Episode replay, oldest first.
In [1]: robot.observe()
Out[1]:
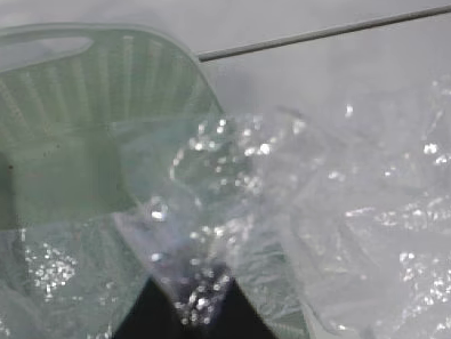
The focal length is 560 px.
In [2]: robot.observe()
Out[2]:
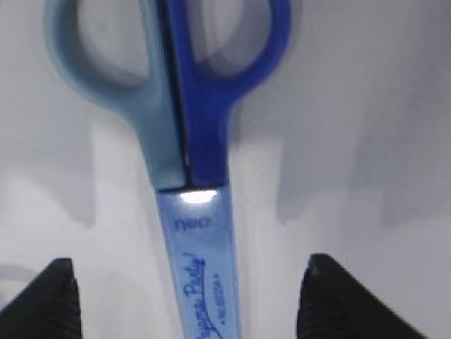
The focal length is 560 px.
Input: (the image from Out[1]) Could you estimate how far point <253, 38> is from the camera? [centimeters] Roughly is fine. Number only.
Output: 31
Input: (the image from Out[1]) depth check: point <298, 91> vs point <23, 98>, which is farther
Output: point <298, 91>
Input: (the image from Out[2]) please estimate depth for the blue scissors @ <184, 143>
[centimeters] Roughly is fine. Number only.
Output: 13
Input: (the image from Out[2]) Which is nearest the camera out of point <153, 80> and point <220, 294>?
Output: point <153, 80>
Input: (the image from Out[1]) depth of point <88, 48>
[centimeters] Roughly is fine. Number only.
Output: 23
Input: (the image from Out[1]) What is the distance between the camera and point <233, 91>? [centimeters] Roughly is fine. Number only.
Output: 31
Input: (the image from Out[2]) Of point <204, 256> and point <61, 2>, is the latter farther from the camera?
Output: No
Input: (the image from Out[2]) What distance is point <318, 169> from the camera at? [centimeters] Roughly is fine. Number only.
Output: 14
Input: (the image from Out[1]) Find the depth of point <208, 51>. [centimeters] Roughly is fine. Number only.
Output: 31
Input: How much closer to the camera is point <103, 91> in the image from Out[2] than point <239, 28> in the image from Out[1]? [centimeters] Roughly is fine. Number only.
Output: 19
